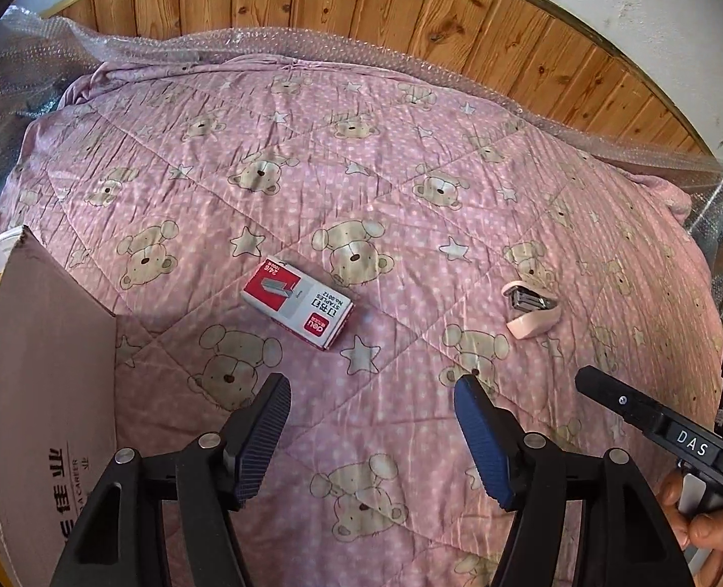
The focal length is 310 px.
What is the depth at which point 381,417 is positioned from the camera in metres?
0.194

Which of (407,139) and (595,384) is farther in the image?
(407,139)

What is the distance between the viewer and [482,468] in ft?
0.255

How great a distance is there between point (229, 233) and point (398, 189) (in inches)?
6.32

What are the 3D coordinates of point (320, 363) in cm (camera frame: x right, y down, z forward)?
(-2.8, 4.7, 20.4)

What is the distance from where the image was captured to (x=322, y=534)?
152mm

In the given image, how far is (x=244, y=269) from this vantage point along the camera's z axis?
0.733 ft

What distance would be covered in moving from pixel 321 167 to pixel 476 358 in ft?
0.718

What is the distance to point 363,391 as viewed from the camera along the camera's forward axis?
0.657ft

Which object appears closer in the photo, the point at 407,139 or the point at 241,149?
the point at 241,149

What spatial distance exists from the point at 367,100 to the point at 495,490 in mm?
427

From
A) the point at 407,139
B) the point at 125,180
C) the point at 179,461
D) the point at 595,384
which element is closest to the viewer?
the point at 179,461

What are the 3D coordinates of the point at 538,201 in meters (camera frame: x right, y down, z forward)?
(0.219, -0.115, 0.330)

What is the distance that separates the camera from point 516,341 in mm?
236

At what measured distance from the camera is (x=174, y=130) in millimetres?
282

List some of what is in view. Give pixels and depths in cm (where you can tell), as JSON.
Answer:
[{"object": "pink stapler", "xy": [532, 309], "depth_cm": 23.5}, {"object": "pink bear-print quilt", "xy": [423, 122], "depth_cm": 35.5}, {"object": "cardboard box", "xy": [47, 385]}]

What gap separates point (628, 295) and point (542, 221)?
164 mm

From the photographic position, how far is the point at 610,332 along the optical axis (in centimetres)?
26.5
